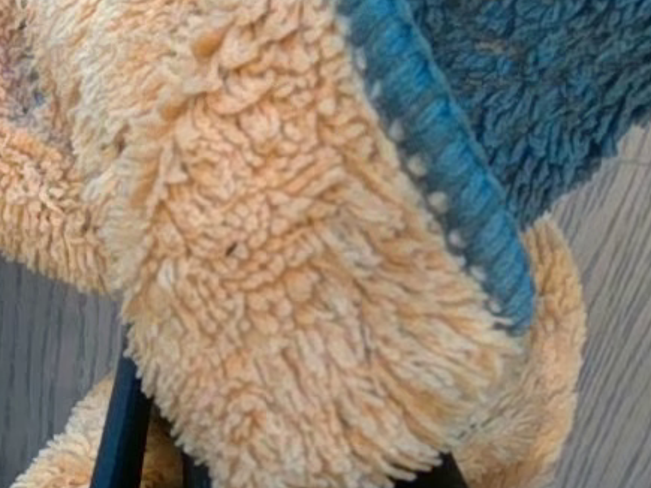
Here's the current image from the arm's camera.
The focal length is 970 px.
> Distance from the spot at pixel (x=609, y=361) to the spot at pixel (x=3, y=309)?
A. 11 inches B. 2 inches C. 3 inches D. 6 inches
A
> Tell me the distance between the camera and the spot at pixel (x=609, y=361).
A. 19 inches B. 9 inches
A
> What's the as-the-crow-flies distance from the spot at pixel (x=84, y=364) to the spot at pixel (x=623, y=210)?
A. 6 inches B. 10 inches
B
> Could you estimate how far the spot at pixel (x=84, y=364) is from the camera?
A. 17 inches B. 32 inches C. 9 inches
A
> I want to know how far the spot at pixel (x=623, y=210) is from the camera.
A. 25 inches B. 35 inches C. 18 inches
C
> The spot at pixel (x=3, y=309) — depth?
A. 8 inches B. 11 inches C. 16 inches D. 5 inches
C
